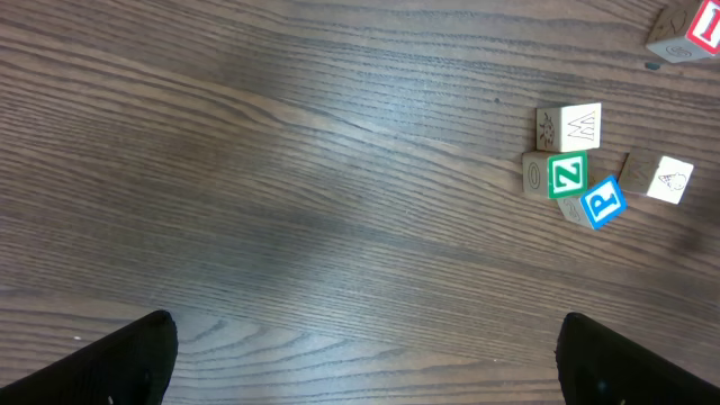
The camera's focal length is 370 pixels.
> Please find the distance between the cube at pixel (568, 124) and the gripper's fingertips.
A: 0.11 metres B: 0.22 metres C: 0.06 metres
B
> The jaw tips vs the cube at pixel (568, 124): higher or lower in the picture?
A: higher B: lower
B
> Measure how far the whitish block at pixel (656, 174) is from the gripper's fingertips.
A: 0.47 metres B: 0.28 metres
B
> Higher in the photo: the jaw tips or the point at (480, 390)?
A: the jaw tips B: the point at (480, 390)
A
